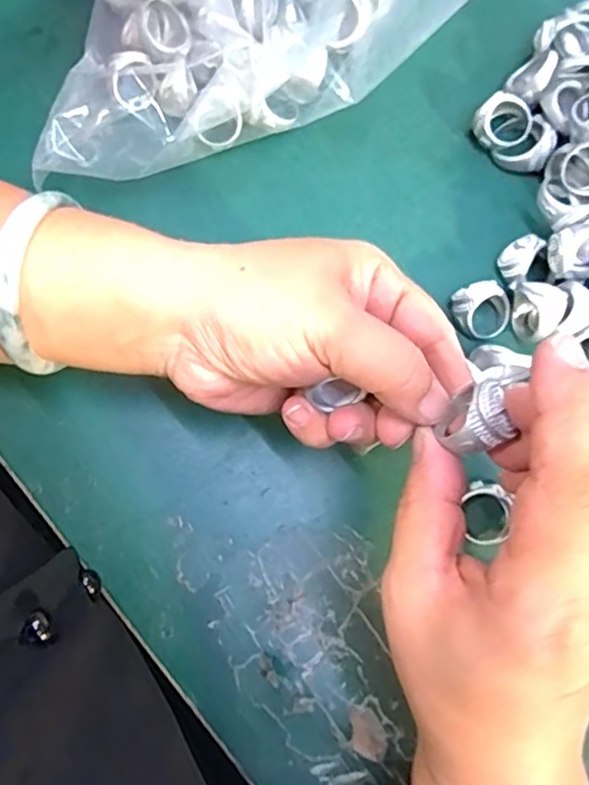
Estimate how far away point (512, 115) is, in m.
0.296
